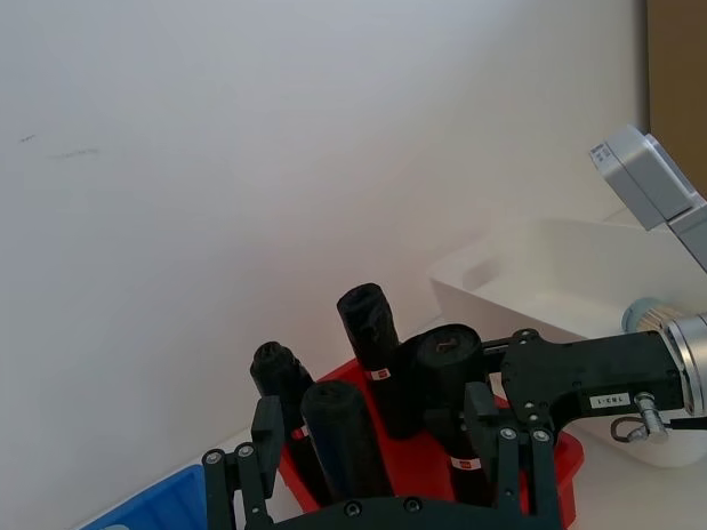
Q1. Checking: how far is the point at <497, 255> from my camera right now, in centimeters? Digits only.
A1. 59.1

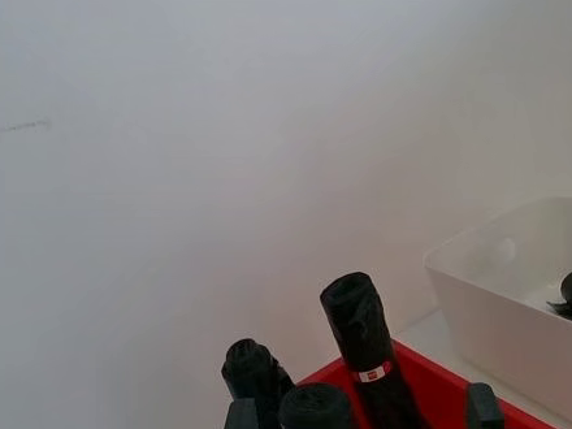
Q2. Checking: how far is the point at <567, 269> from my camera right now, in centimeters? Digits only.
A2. 56.3

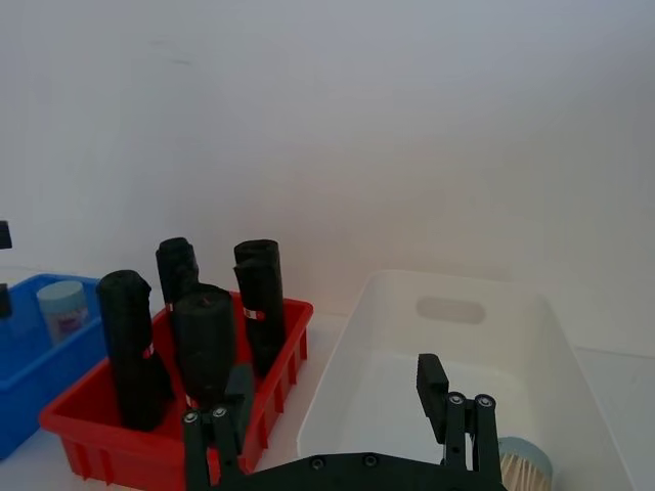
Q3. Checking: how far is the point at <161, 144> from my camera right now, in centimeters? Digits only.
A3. 58.1

